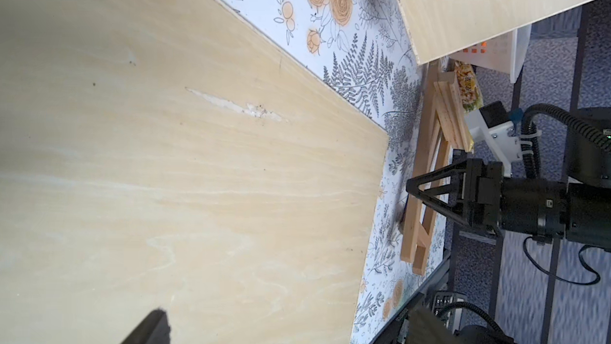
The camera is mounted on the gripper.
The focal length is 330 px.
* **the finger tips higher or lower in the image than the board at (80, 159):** lower
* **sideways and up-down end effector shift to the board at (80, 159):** 8.7 centimeters to the left, 1.7 centimeters up
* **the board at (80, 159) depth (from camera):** 13.9 centimeters
